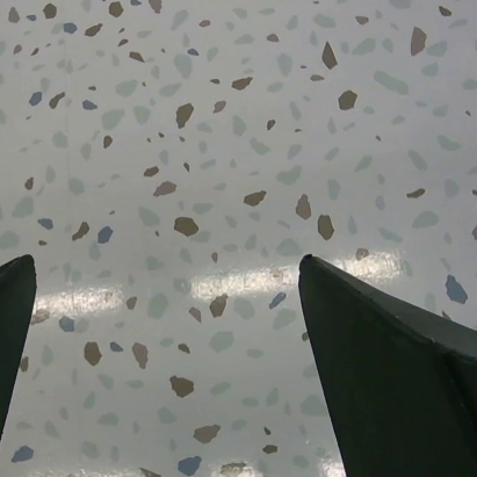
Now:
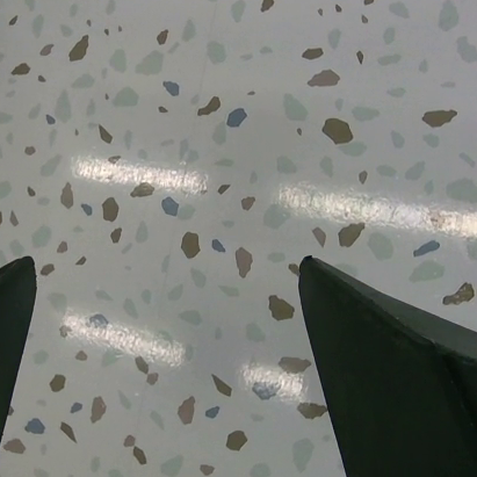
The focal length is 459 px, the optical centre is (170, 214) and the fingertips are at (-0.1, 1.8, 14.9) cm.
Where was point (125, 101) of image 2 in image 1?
[8, 243]
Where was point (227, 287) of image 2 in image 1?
[133, 381]
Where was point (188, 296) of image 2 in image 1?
[101, 401]
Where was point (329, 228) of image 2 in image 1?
[201, 305]
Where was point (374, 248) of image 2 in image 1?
[240, 312]
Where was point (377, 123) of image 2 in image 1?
[213, 213]
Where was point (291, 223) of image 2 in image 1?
[171, 310]
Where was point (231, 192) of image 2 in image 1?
[115, 297]
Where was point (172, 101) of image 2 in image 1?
[48, 234]
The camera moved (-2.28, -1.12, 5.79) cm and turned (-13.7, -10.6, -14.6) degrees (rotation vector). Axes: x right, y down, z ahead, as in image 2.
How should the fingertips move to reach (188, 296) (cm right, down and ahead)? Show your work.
Same point in image 1: (101, 401)
Lens distortion: small
Without the rotation = (101, 401) rotated by (13.7, 10.6, 14.6) degrees = (159, 270)
Parallax in x = 159 - 188 = -29 px
Pixels from centre = 159 - 170 = -11 px
Depth = (focal length · move right - pixels from centre · move ahead) / parallax = (459 · (-2.28) - (-11) · 5.79) / (-29) = (-1046.52 - (-63.69)) / (-29) = -982.83 / (-29) = 33.9 cm
Right of the camera = (x - centre x) · depth / focal length = (188 - 170) · 33.9 / 459 = 1.3 cm
Down from the camera = (y - centre y) · depth / focal length = (296 - 214) · 33.9 / 459 = 6.1 cm
Offset = (right, down, depth) - fingertips = (1.3, 6.1, 33.9) - (-0.1, 1.8, 14.9) = (1.4, 4.3, 19.0) cm
Between the fingers? no
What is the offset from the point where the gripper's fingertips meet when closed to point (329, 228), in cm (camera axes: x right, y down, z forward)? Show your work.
Same point in image 1: (201, 305)
Lens distortion: small
Without the rotation = (201, 305) rotated by (13.7, 10.6, 14.6) degrees = (276, 212)
Parallax in x = 276 - 329 = -53 px
Pixels from centre = 276 - 170 = 106 px
Depth = (focal length · move right - pixels from centre · move ahead) / parallax = (459 · (-2.28) - 106 · 5.79) / (-53) = (-1046.52 - 613.74) / (-53) = -1660.26 / (-53) = 31.3 cm
Right of the camera = (x - centre x) · depth / focal length = (329 - 170) · 31.3 / 459 = 10.8 cm
Down from the camera = (y - centre y) · depth / focal length = (228 - 214) · 31.3 / 459 = 1.0 cm
Offset = (right, down, depth) - fingertips = (10.8, 1.0, 31.3) - (-0.1, 1.8, 14.9) = (10.9, -0.8, 16.4) cm
Between the fingers? no
